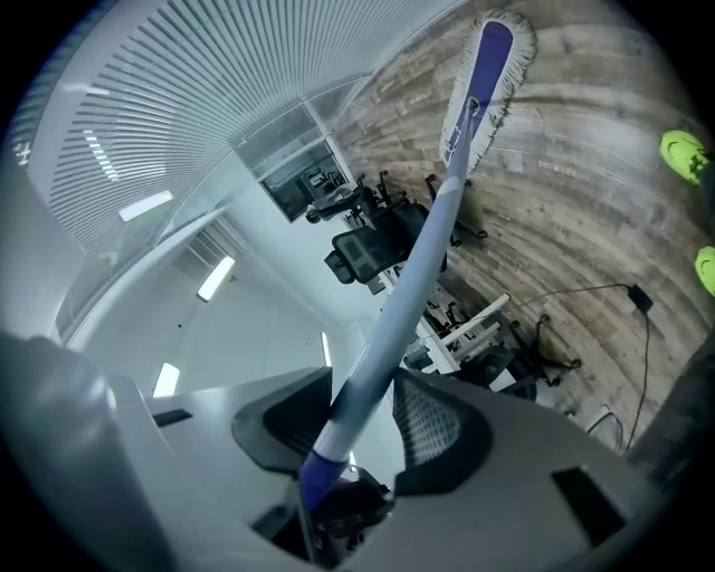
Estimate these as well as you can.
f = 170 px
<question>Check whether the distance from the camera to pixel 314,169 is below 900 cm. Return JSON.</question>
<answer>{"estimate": true}</answer>
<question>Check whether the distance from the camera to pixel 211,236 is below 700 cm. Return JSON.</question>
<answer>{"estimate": true}</answer>
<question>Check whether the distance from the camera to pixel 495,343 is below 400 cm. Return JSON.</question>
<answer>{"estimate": true}</answer>
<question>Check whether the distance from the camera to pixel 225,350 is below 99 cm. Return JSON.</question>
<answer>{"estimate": false}</answer>
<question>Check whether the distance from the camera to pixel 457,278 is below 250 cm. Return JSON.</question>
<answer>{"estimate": true}</answer>
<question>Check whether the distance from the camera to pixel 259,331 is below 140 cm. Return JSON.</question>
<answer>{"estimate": false}</answer>
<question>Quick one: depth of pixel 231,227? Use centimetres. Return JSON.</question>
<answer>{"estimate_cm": 318}</answer>
